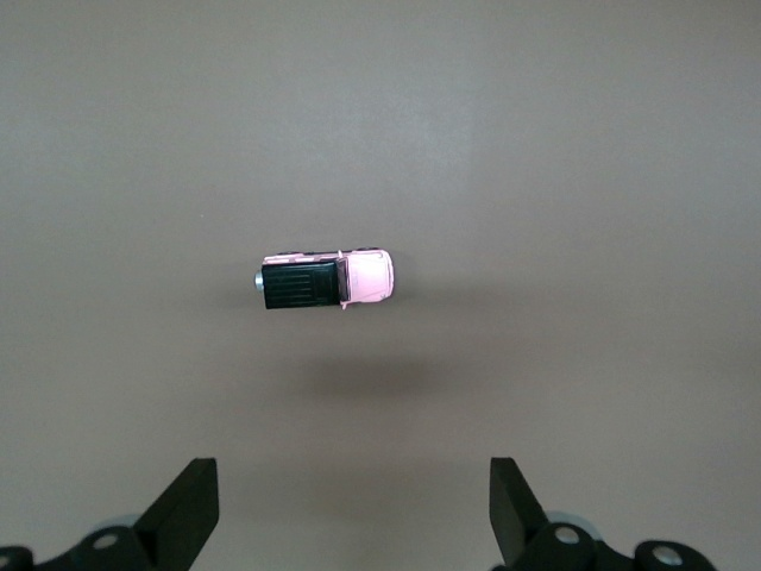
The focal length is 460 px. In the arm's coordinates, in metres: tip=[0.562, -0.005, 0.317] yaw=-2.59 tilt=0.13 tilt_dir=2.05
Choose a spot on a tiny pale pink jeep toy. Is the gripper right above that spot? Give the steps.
Tiny pale pink jeep toy: at (354, 276)
Going straight down, the gripper lands at: (376, 289)
Error right in the image ≈ -0.020 m
Error up in the image ≈ 0.013 m
Image right, in the arm's axes = (cos(yaw), sin(yaw)) = (cos(-2.59), sin(-2.59)) = (-0.852, -0.524)
Image up, in the arm's axes = (-sin(yaw), cos(yaw)) = (0.524, -0.852)
Move = error right × image right + error up × image up = -0.020 × (-0.852, -0.524) + 0.013 × (0.524, -0.852) = (0.024, -0.001) m
Goal = tip + move = (0.562, -0.005) + (0.024, -0.001) = (0.586, -0.006) m
Length of the move = √(0.024² + (-0.001)²) = 0.024 m
Lined up (within 0.02 m)? 0.024 ≥ 0.02, so no
